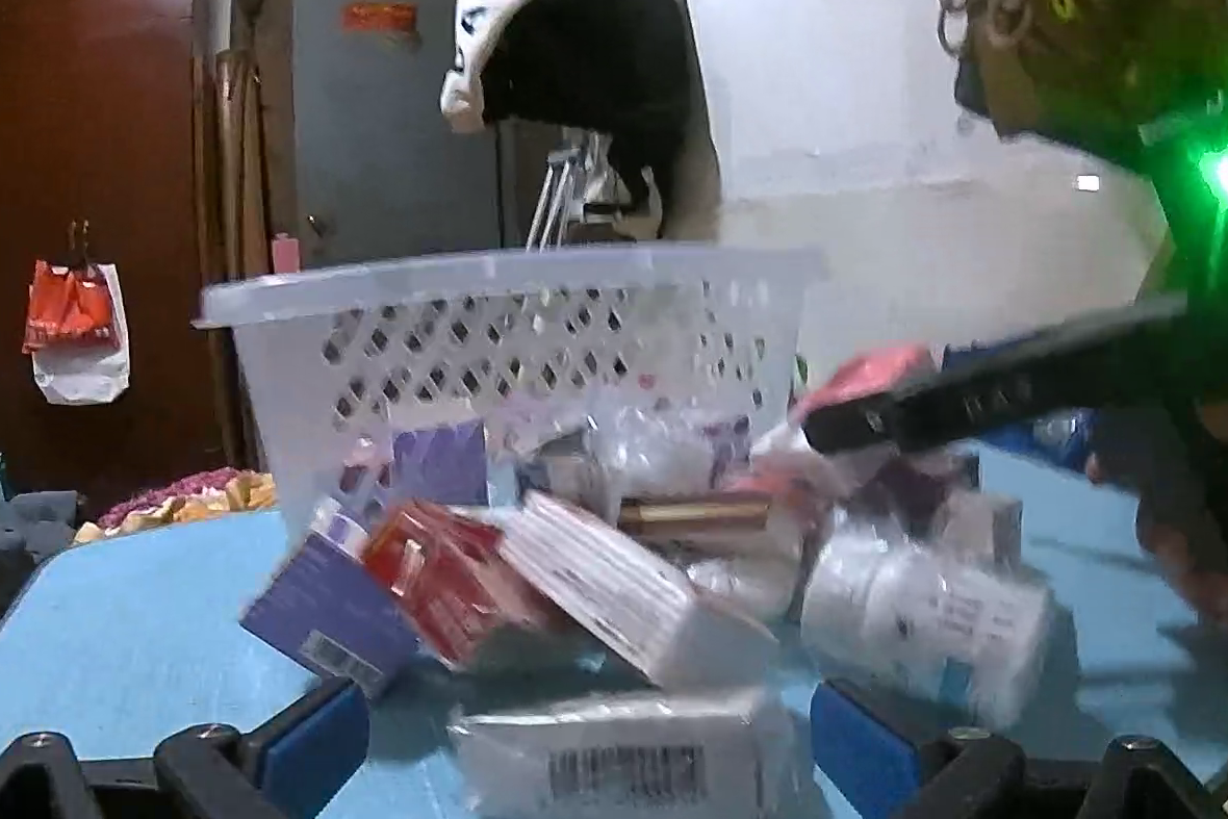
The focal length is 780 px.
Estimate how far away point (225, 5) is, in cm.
223.3
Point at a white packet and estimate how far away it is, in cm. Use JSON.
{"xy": [631, 773], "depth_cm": 15.6}
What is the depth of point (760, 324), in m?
0.340
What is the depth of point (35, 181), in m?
1.806
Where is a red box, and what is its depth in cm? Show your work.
Location: (454, 586)
Edges: (411, 623), (498, 551)
Span in pixels = √((498 − 411)² + (623 − 551)²) = 113 px
Real span ≈ 3.1 cm
Distance = focal length × real span / span in pixels = 780 × 3.1 / 113 = 21.4 cm
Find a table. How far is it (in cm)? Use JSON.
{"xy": [121, 638], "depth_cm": 27.5}
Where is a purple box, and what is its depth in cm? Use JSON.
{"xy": [339, 617], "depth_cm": 21.8}
